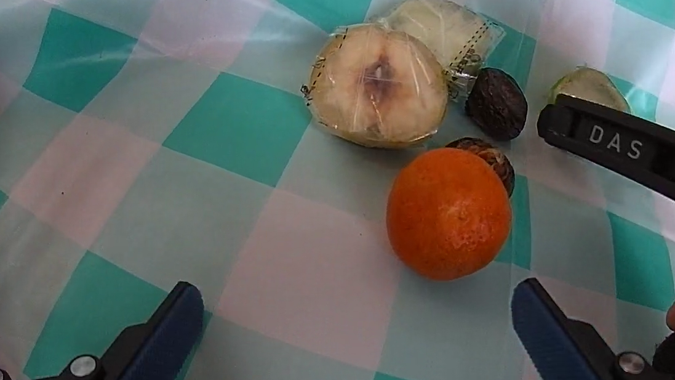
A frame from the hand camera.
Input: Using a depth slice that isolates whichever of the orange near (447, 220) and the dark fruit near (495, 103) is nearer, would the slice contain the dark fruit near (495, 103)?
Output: No.
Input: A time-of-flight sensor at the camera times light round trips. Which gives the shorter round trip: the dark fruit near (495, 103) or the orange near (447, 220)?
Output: The orange.
